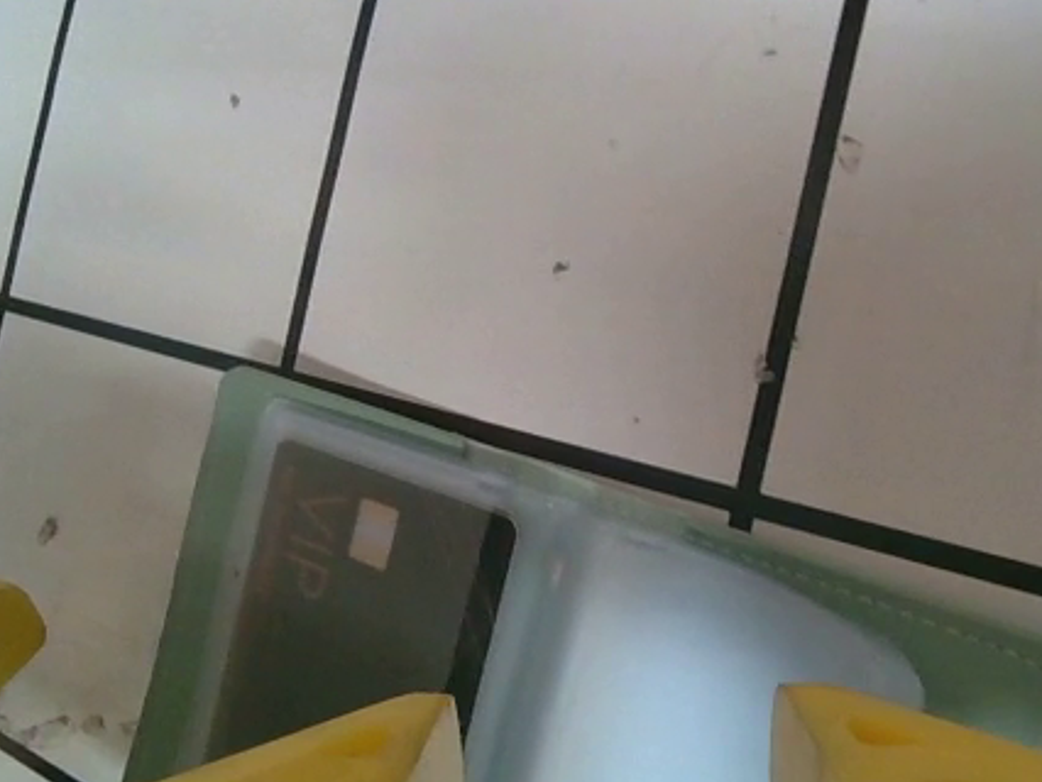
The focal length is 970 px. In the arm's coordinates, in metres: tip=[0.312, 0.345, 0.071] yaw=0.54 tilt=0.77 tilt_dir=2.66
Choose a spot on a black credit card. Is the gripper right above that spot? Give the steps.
Black credit card: at (377, 570)
Where the gripper would land: (787, 671)
Offset right in the image ≈ -0.070 m
Offset up in the image ≈ 0.015 m
Image right, in the arm's axes = (cos(yaw), sin(yaw)) = (cos(0.54), sin(0.54)) = (0.858, 0.514)
Image up, in the arm's axes = (-sin(yaw), cos(yaw)) = (-0.514, 0.858)
Move = offset right × image right + offset up × image up = -0.070 × (0.858, 0.514) + 0.015 × (-0.514, 0.858) = (-0.068, -0.023) m
New position = tip + move = (0.312, 0.345) + (-0.068, -0.023) = (0.244, 0.322) m
Length of the move = √((-0.068)² + (-0.023)²) = 0.072 m
Lined up (within 0.02 m)? 0.072 ≥ 0.02, so no
